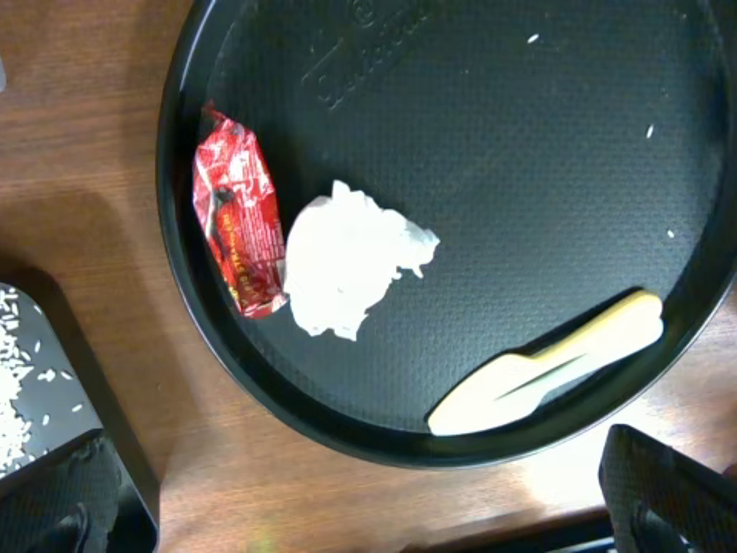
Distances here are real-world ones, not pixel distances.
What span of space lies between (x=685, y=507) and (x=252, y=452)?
0.29m

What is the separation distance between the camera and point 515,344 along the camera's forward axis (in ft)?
1.10

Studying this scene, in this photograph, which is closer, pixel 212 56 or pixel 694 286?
pixel 212 56

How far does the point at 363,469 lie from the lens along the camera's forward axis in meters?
0.35

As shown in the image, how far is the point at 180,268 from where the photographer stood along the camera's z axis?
26.1cm

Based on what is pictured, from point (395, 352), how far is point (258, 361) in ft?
0.28

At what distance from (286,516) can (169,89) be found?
0.28m

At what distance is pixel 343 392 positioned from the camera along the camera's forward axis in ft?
1.05

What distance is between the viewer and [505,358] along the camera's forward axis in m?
0.33

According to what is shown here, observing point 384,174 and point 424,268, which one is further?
point 424,268

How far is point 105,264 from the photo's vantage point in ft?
0.89

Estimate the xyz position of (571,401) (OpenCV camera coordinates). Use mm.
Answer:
(145, 89, 354)

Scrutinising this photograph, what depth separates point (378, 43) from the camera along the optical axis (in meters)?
0.26

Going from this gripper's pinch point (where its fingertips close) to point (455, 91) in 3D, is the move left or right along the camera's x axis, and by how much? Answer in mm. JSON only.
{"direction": "right", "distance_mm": 50}

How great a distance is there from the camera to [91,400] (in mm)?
262

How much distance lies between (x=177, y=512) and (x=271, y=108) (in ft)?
0.87

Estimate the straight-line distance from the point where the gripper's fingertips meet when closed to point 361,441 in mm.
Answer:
236

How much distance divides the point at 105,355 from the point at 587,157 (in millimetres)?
310

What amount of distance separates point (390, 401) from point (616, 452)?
0.24 meters

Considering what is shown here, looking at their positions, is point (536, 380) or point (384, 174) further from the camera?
point (536, 380)

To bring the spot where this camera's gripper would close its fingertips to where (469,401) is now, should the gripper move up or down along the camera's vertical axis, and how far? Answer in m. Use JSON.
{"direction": "down", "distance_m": 0.051}

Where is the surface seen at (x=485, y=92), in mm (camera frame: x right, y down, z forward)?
(66, -103, 279)

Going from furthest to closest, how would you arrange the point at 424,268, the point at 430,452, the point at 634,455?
the point at 430,452, the point at 424,268, the point at 634,455

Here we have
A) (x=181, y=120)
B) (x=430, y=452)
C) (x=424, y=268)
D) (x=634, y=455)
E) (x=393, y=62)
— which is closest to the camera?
(x=634, y=455)

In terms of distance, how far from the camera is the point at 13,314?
266mm

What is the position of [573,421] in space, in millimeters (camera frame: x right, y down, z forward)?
(144, 102, 350)

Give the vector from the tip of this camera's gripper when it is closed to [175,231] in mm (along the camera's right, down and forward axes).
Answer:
(-96, -57, 158)
